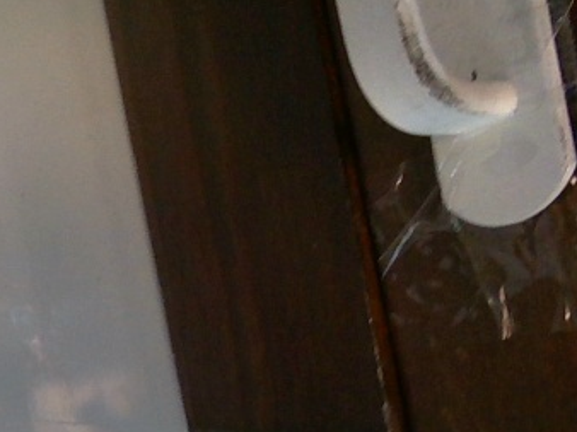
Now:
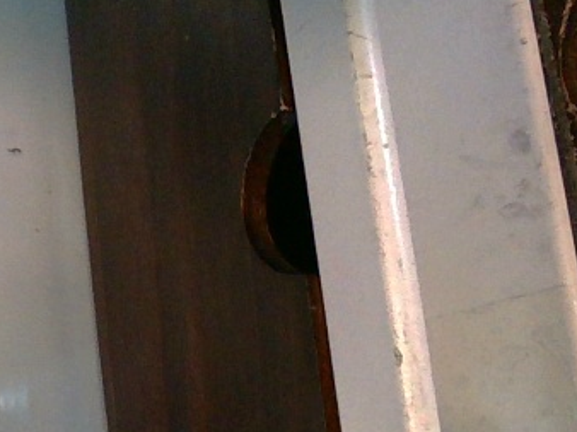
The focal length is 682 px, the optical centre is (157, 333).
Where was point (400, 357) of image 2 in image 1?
out of view
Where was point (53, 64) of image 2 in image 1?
out of view
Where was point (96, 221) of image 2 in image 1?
out of view
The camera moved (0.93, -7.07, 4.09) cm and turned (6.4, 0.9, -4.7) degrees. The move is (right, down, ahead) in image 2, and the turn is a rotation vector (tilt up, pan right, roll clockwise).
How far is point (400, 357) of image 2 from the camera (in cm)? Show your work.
In image 1: out of view, so can't triangulate
Estimated depth: about 9.3 cm
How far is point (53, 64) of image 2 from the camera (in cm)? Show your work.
In image 1: out of view, so can't triangulate
Estimated depth: about 27.2 cm
